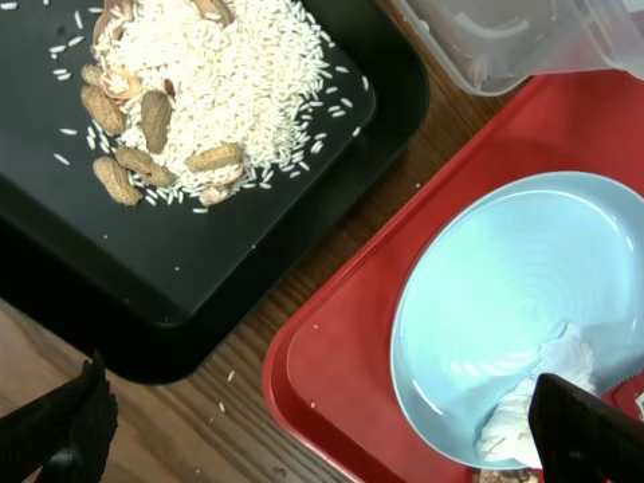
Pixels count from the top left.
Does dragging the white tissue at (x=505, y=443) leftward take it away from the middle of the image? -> no
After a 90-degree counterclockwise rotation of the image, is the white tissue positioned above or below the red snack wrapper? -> below
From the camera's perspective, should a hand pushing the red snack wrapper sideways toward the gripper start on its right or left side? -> right
